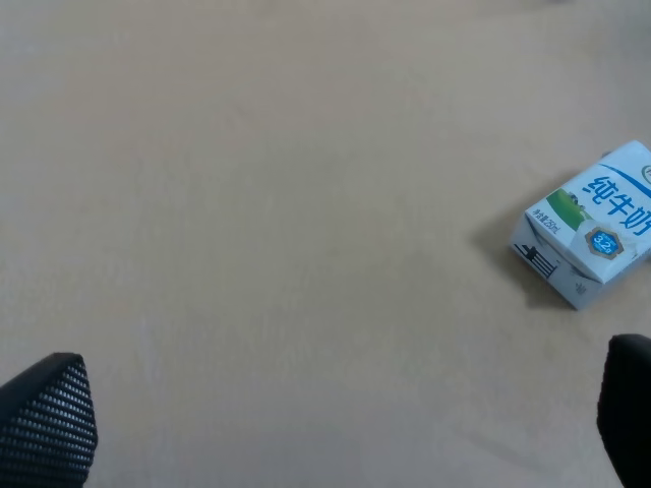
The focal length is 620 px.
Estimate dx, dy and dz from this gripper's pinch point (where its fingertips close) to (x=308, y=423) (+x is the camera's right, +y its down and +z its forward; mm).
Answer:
(-15, 74, 235)

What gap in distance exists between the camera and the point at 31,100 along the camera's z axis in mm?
496

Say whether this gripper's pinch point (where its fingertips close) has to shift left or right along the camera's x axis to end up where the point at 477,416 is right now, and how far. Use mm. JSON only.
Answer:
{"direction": "right", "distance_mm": 82}

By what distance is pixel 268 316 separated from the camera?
1.288 ft

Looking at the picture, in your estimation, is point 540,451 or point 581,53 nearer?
point 540,451

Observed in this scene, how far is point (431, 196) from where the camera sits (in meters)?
0.446

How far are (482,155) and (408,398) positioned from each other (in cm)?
20.1

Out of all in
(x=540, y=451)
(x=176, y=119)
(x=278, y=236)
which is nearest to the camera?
(x=540, y=451)

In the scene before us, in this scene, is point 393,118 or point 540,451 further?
point 393,118

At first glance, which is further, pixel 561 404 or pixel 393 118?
pixel 393 118

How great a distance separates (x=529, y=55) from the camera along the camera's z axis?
0.529 meters

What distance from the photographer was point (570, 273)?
0.381 metres

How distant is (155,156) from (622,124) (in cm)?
35.8

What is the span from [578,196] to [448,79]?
0.172m

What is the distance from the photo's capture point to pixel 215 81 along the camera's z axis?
20.05 inches

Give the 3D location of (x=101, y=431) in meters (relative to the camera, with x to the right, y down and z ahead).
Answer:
(-0.128, 0.105, 0.353)

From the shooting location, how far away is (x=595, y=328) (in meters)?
0.389

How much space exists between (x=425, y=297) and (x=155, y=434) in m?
0.183

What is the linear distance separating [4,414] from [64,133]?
42.7cm

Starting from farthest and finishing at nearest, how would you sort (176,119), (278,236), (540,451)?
(176,119)
(278,236)
(540,451)

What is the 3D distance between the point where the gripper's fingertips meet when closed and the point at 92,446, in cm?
5.1

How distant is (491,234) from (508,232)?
12 mm

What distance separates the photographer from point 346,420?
357mm

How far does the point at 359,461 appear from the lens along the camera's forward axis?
345 millimetres

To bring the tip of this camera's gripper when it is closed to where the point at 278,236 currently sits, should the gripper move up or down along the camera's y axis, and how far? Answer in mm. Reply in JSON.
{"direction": "up", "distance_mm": 34}

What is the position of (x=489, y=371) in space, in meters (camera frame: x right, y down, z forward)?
(0.097, 0.076, 0.373)

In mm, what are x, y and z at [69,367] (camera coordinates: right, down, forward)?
(-46, 22, 111)
